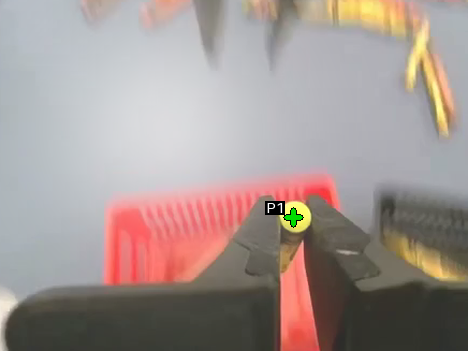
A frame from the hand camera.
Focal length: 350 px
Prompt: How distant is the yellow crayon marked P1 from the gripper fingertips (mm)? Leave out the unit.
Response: 20

